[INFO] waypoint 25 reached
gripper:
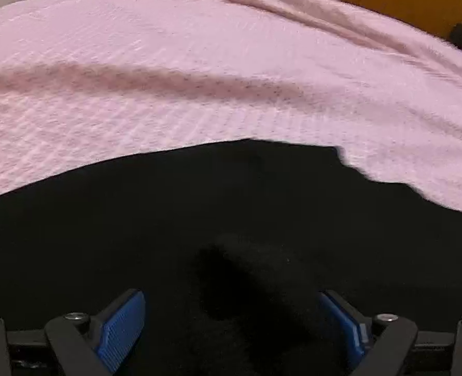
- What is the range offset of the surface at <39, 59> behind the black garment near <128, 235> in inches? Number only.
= 4.8
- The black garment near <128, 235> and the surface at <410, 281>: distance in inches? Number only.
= 6.2
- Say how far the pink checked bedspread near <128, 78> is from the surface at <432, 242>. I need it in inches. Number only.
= 10.9
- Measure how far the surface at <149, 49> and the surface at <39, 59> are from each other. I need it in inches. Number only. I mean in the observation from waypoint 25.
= 4.8
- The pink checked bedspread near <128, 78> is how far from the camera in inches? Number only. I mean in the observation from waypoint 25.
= 12.7
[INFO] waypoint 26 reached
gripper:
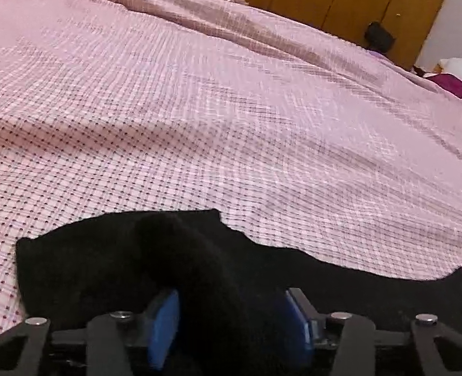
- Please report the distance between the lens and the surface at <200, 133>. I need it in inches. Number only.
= 13.7
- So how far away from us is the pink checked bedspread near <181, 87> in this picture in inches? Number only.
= 17.3
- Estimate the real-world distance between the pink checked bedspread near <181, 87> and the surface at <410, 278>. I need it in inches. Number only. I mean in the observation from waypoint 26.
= 12.5
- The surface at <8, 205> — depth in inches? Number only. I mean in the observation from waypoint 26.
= 8.6
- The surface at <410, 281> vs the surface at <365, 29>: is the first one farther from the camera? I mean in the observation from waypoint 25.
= No.
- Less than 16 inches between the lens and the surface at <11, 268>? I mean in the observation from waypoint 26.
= Yes.
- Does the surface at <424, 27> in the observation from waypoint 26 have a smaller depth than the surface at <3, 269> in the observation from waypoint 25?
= No.
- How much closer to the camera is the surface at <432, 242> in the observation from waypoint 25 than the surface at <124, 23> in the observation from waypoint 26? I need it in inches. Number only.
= 14.9
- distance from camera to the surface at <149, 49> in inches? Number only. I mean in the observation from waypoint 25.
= 15.2
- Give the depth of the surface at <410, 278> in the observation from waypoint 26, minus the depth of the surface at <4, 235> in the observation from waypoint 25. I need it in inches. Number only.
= 5.9
